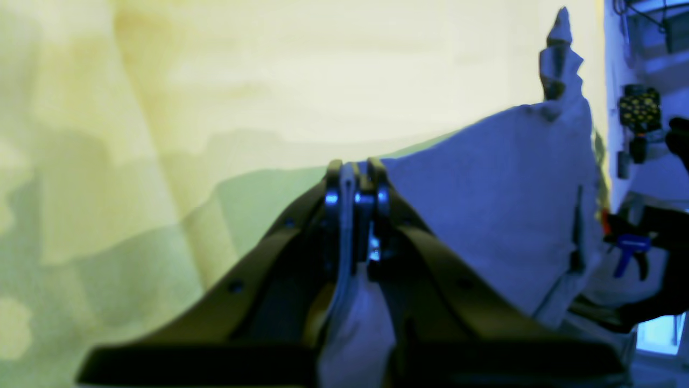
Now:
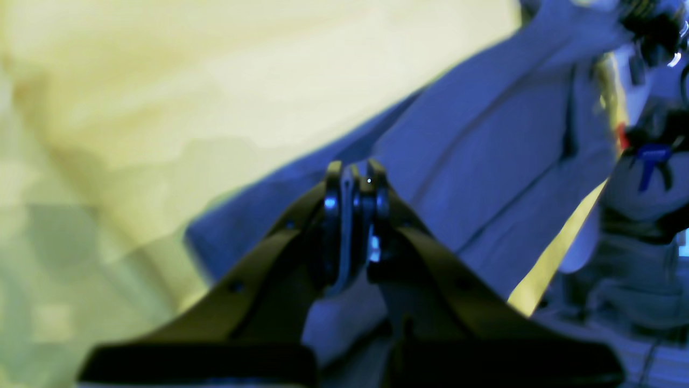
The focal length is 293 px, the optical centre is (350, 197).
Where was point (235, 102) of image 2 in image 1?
[318, 106]
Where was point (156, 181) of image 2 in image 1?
[226, 167]
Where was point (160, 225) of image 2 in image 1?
[218, 216]
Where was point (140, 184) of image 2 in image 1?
[210, 166]
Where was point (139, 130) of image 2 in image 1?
[223, 109]
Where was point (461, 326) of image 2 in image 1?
on the gripper
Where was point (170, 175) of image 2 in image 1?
[241, 165]
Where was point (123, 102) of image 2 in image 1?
[216, 75]
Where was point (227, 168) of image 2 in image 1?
[296, 172]
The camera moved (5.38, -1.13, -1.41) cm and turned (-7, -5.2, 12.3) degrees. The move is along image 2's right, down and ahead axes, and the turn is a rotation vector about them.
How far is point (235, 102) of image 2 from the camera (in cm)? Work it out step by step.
Match in image 1: (318, 106)
Lens distortion: small
Corrected for the turn = (318, 106) rotated by (7, 5.2, -12.3) degrees = (320, 73)
Disparity in x = 320 - 235 = 85 px
Pixels from centre = 320 - 350 = -30 px
Depth = (focal length × move right - pixels from centre × move ahead) / disparity = (293 × 5.38 - (-30) × (-1.41)) / 85 = (1576.34 - 42.3) / 85 = 1534.04 / 85 = 18.0 cm
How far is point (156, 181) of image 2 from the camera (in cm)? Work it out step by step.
Match in image 1: (226, 167)
Lens distortion: small
Corrected for the turn = (226, 167) rotated by (7, 5.2, -12.3) degrees = (247, 156)
Disparity in x = 247 - 156 = 91 px
Pixels from centre = 247 - 350 = -103 px
Depth = (focal length × move right - pixels from centre × move ahead) / disparity = (293 × 5.38 - (-103) × (-1.41)) / 91 = (1576.34 - 145.23) / 91 = 1431.11 / 91 = 15.7 cm
